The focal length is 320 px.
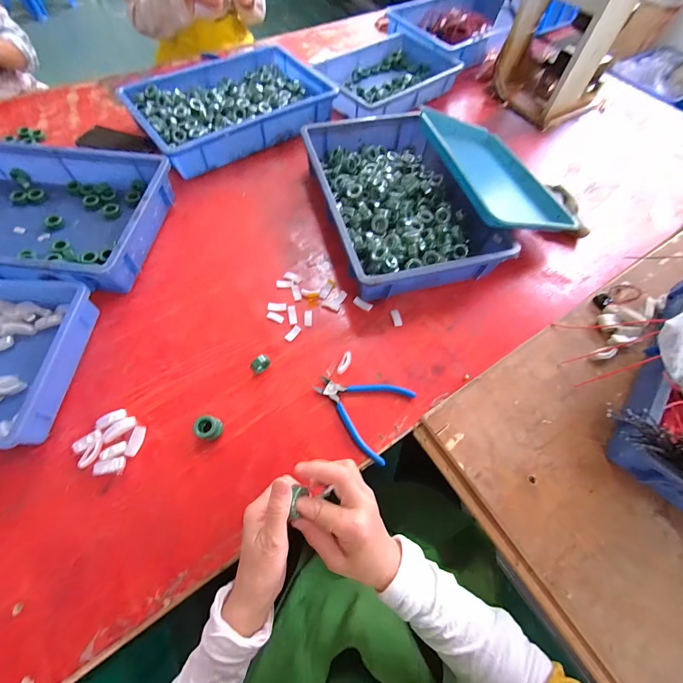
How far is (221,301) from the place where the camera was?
557 millimetres

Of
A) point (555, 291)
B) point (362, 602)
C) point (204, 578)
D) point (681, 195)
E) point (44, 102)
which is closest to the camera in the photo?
point (204, 578)

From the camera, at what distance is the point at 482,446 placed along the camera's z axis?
0.45 metres

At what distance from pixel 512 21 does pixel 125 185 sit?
1052 millimetres

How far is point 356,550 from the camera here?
30.7cm

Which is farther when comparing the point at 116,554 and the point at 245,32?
the point at 245,32

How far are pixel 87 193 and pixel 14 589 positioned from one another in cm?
66.0

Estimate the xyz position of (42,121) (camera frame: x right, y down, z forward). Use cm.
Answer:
(-72.6, -53.4, 76.7)

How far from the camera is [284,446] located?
17.73 inches

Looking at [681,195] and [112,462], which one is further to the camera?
[681,195]

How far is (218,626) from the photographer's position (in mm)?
287

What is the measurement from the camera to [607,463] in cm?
44.6

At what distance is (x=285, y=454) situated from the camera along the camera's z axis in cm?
44.6

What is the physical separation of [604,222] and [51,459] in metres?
1.09

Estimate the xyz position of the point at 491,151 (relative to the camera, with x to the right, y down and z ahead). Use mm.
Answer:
(339, -429, 712)

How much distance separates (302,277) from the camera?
58.3cm

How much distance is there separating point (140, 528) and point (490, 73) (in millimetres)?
1337

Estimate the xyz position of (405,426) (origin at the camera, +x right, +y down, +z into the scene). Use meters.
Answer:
(0.095, 0.126, 0.469)

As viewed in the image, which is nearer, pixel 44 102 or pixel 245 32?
pixel 44 102

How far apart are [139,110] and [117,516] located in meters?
0.82

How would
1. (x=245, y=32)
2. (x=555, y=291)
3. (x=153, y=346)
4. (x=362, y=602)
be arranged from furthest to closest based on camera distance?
(x=245, y=32) → (x=555, y=291) → (x=153, y=346) → (x=362, y=602)

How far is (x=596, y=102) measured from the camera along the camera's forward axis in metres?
0.89

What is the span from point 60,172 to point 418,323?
78.5 centimetres
